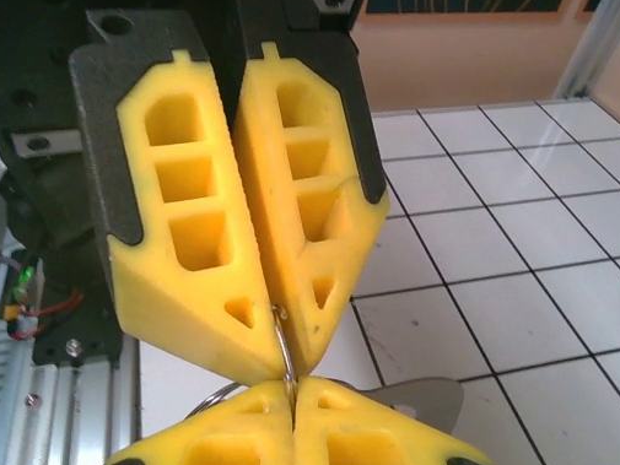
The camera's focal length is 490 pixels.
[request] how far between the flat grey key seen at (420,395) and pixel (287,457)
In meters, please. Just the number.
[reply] 0.37
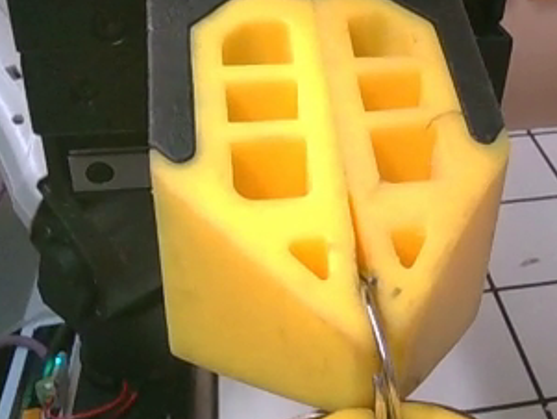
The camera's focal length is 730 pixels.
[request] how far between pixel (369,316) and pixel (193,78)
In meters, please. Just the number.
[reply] 0.04
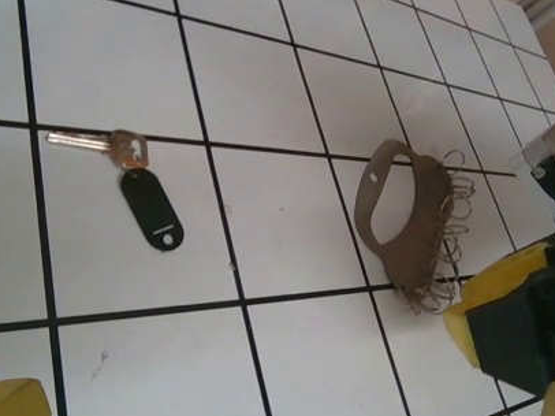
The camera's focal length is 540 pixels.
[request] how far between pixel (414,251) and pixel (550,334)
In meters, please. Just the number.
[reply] 0.15
